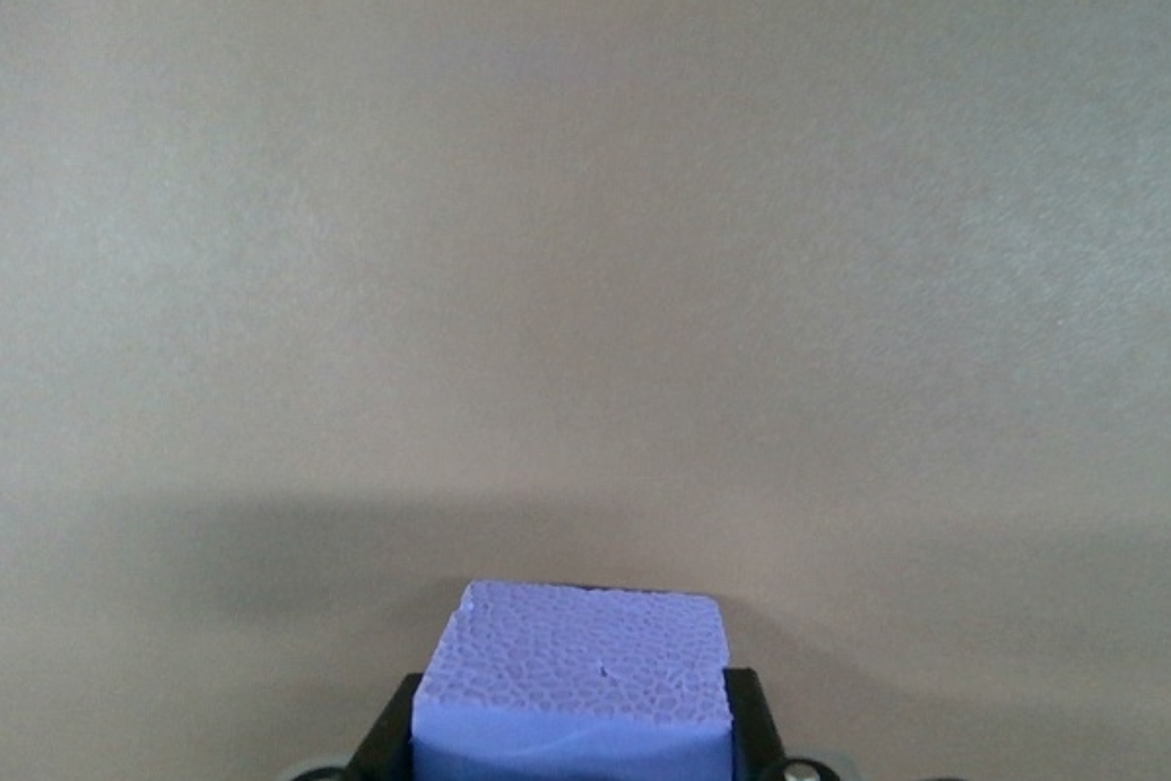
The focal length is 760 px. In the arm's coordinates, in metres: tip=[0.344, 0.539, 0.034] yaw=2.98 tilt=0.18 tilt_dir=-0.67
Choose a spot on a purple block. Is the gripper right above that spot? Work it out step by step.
Purple block: pixel (573, 727)
Spot straight below the gripper: (582, 701)
Offset right in the image ≈ 0.006 m
Offset up in the image ≈ 0.008 m (measured in the arm's xy plane; from this camera angle, the point appears below the landing spot)
Image right, in the arm's axes = (cos(yaw), sin(yaw)) = (cos(2.98), sin(2.98)) = (-0.987, 0.161)
Image up, in the arm's axes = (-sin(yaw), cos(yaw)) = (-0.161, -0.987)
Move = offset right × image right + offset up × image up = 0.006 × (-0.987, 0.161) + 0.008 × (-0.161, -0.987) = (-0.007, -0.007) m
New position = tip + move = (0.344, 0.539) + (-0.007, -0.007) = (0.337, 0.532) m
Length of the move = √((-0.007)² + (-0.007)²) = 0.010 m
Lined up (within 0.02 m)? 0.010 < 0.02, so yes
